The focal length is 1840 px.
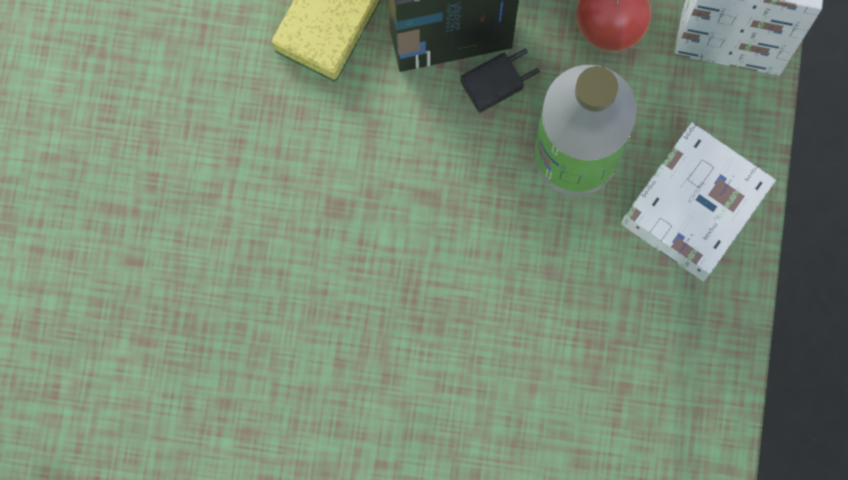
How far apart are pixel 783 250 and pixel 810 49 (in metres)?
0.28

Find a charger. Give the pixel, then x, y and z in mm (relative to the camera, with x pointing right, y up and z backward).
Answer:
[494, 80], at (57, 129, -1483)

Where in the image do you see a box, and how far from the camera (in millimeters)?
[697,201], 1447 millimeters

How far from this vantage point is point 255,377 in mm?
1454

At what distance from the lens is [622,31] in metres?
1.46

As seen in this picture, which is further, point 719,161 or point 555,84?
point 719,161

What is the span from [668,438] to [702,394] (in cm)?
4.4

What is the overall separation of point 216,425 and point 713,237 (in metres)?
0.42

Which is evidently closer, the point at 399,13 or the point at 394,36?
the point at 399,13

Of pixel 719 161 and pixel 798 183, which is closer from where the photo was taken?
pixel 719 161

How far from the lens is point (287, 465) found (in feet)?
4.72

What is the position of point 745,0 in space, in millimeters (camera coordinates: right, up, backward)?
(237, 177, -1356)

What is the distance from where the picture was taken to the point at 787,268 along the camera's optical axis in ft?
7.96

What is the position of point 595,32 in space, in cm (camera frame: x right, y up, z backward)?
(13.7, 16.6, -146.8)

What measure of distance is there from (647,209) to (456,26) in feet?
0.68

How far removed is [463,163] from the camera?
4.887ft

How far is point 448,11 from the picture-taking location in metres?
1.38

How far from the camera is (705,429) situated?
4.739 ft

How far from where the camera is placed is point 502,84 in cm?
148.2
